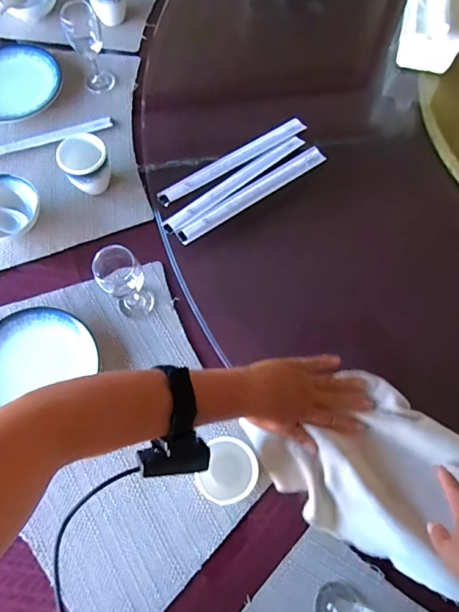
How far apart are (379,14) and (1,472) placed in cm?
104.2

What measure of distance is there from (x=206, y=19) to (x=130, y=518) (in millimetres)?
880

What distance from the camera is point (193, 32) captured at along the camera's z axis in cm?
82.2

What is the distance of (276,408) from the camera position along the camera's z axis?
49.5cm

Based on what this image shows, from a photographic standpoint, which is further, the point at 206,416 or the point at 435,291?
the point at 435,291

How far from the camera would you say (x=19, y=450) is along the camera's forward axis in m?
0.299

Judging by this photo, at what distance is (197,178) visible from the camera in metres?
0.674

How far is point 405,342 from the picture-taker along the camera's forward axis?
0.850m

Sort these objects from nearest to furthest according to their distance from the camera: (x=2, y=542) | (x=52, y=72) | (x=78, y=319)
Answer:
(x=2, y=542) → (x=78, y=319) → (x=52, y=72)

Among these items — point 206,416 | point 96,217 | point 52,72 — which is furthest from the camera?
point 52,72

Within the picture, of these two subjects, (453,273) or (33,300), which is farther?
(453,273)

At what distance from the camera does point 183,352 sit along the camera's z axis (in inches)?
24.40

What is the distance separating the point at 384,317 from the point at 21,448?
0.746 m

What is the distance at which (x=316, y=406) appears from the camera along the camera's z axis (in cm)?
53.7

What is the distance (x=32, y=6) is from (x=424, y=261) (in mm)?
905

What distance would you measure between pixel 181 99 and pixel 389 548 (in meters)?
0.832

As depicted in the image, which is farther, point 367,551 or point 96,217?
point 96,217

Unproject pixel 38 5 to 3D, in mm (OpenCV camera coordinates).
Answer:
(-371, -582, 836)

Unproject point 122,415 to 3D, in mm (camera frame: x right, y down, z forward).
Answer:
(-91, 94, 370)

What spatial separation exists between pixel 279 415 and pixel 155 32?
0.747 metres

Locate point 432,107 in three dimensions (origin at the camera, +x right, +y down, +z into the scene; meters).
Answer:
(0.377, -0.368, 0.802)

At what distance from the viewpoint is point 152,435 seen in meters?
0.394

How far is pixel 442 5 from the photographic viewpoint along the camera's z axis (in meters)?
0.705
